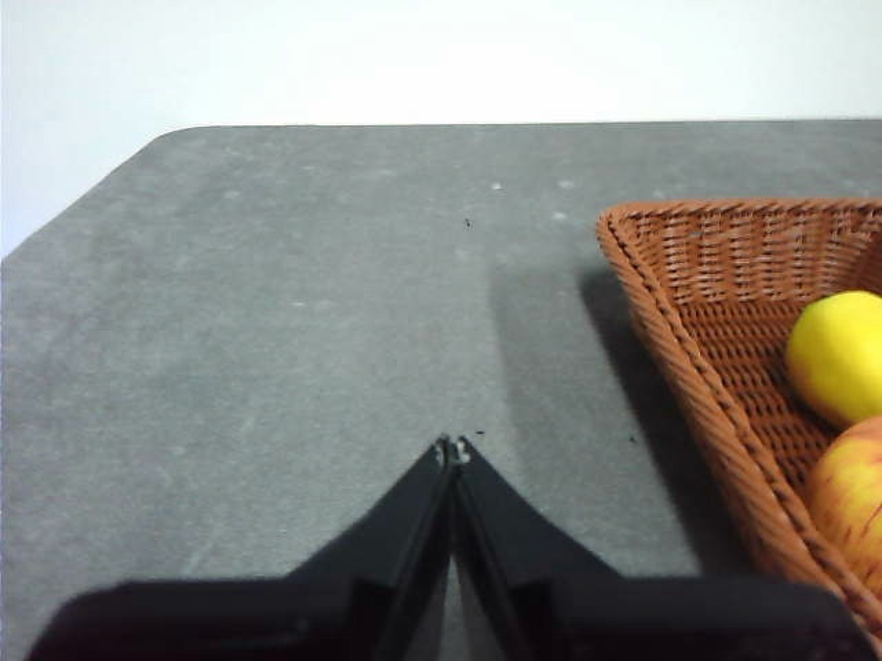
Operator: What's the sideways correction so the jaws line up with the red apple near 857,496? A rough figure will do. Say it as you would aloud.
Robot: One hundred twenty millimetres to the right
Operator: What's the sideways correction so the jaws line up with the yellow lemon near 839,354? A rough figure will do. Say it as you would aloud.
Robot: One hundred sixty-five millimetres to the right
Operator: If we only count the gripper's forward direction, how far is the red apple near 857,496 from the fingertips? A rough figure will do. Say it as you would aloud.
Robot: Forty-one millimetres
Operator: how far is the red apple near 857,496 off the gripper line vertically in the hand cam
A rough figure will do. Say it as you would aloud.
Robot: Thirty-nine millimetres down
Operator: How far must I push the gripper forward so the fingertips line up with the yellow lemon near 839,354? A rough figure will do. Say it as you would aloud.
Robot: One hundred thirty-two millimetres
